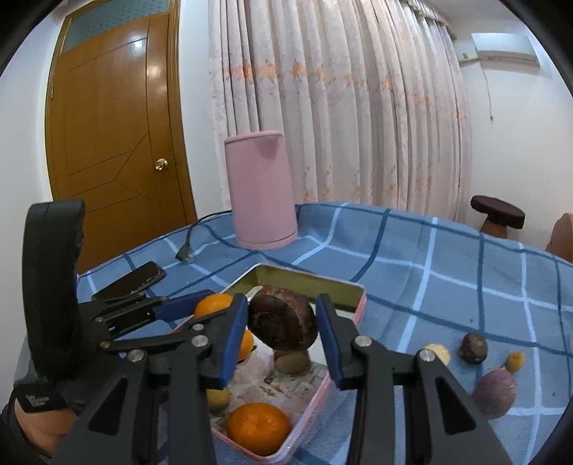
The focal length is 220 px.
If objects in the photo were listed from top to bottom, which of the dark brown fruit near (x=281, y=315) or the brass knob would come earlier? the brass knob
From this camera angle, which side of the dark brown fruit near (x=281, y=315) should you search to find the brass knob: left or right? left
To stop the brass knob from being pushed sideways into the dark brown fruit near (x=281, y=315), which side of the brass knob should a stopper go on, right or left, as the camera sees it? right
